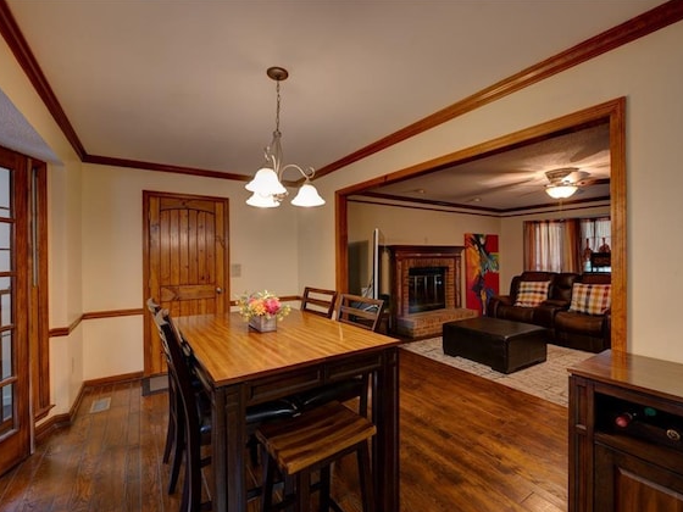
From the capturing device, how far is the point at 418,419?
2.66m

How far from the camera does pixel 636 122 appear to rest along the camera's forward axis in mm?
1547

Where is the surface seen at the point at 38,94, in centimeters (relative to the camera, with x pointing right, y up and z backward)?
(-180, 96, -190)

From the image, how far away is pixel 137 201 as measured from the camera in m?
3.51

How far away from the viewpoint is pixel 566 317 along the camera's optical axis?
4.72m

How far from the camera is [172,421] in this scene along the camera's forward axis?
2.04 m

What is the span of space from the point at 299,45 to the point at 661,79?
1.66 m

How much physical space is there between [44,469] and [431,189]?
5110 millimetres

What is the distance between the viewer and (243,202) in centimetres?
412

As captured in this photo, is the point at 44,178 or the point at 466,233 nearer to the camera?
the point at 44,178

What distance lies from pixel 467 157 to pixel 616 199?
0.92 m

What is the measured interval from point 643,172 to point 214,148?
3123 millimetres

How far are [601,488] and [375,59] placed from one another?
2.21m

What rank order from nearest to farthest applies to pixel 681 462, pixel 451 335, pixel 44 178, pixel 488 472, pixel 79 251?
pixel 681 462, pixel 488 472, pixel 44 178, pixel 79 251, pixel 451 335

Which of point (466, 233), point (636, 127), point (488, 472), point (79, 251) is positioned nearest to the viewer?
point (636, 127)

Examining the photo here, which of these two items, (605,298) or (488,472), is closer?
(488,472)

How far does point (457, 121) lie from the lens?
2.33 m

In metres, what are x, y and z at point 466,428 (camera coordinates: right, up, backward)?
(0.96, -1.33, -2.53)

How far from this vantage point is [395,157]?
2.89 metres

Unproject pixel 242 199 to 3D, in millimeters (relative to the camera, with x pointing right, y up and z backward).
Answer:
(-1266, 721, -4109)

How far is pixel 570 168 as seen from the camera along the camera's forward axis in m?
3.86

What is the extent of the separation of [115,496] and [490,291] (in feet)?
22.9

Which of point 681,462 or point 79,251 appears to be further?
point 79,251
